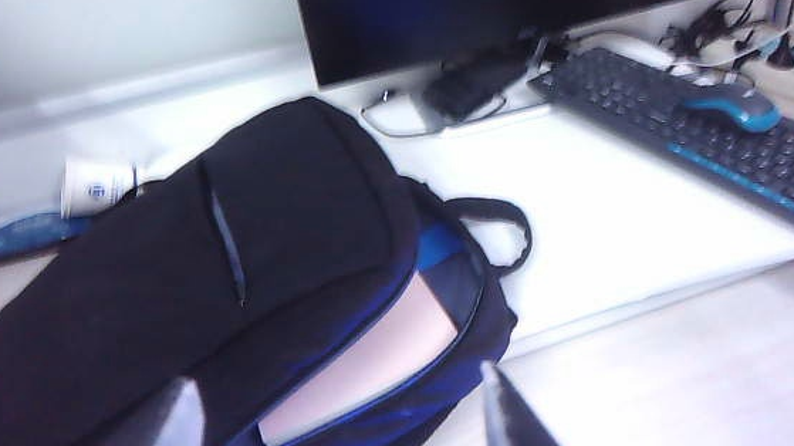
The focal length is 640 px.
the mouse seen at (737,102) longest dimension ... 0.099 metres
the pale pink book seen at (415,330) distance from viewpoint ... 0.509 metres
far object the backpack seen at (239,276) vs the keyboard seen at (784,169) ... the keyboard
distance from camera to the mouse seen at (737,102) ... 0.682 metres
